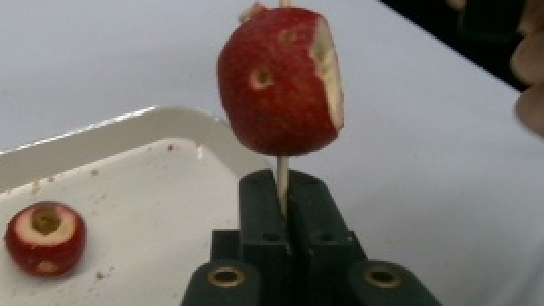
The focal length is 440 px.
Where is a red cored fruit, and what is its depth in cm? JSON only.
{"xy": [280, 82], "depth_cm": 7.2}
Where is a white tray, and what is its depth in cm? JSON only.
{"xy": [138, 203], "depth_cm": 20.7}
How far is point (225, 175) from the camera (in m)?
0.235
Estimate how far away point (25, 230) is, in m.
0.163
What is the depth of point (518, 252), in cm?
25.7
